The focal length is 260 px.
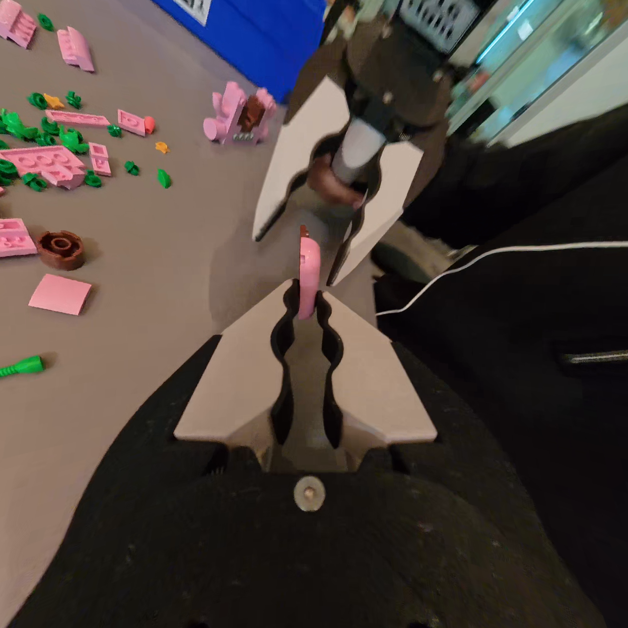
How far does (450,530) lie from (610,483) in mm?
181

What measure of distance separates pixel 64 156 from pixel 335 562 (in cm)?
22.5

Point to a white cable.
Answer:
(502,250)

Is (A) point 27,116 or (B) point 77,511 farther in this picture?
(A) point 27,116

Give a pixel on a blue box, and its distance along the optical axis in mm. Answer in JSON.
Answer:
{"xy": [251, 37], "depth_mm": 317}

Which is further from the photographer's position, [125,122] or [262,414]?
[125,122]

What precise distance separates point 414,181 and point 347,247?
0.064 m

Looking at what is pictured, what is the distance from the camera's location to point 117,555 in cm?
4.3

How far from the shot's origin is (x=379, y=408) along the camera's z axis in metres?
0.071

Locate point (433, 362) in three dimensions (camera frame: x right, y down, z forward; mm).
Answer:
(105, 43, 231)

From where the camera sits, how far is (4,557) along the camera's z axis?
8.2 cm

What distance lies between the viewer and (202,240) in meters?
0.185

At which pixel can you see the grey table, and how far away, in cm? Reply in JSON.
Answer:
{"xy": [170, 339], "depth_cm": 14.1}

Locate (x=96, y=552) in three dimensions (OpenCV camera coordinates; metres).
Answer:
(-0.038, 0.041, 0.046)

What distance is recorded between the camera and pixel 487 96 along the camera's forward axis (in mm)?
2927

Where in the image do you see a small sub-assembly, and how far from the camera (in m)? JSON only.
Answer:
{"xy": [308, 278], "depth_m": 0.131}

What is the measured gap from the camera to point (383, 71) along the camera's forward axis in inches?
6.22

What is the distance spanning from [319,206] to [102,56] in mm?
217

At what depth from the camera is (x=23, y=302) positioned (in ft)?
0.372

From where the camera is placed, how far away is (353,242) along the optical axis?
0.150 m

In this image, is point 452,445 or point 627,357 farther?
point 627,357
